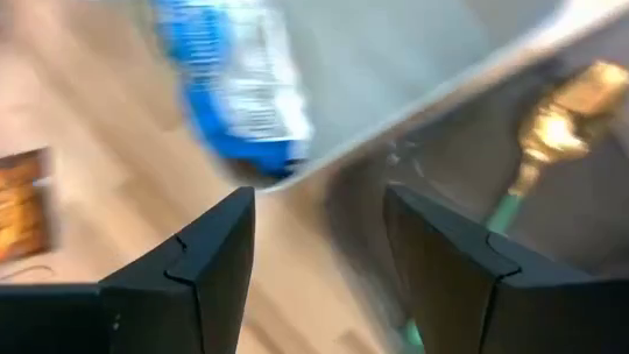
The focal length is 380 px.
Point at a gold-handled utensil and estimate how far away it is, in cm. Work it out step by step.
Location: (562, 127)
Edge pixels: (527, 118), (568, 159)
Apparent size = √((568 - 527)² + (159 - 118)²) = 58 px
True size ≈ 3.3 cm
Distance from the camera = focal length · true size / apparent size = 380 · 3.3 / 58 = 21.6 cm
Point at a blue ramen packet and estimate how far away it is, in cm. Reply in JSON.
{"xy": [238, 75], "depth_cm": 17.7}
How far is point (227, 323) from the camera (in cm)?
7.7
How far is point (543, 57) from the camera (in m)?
0.25
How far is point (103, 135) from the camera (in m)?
0.29
